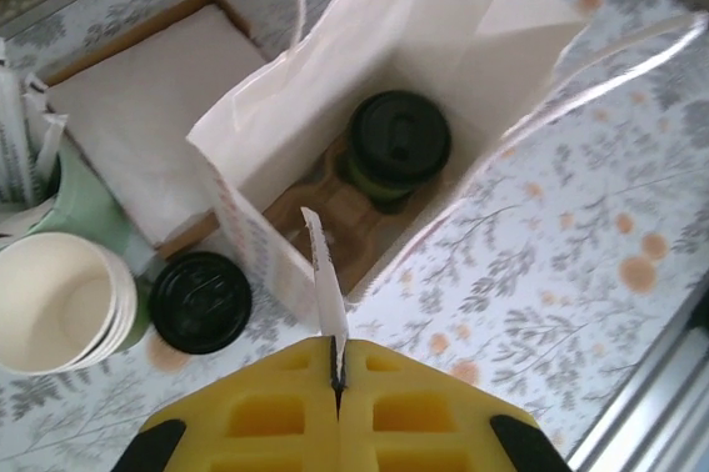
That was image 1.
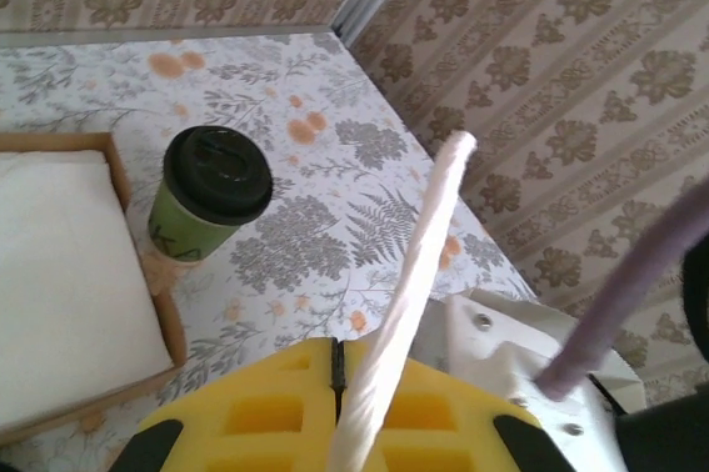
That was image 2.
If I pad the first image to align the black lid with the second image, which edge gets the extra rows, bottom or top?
bottom
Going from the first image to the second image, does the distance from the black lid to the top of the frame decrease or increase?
decrease
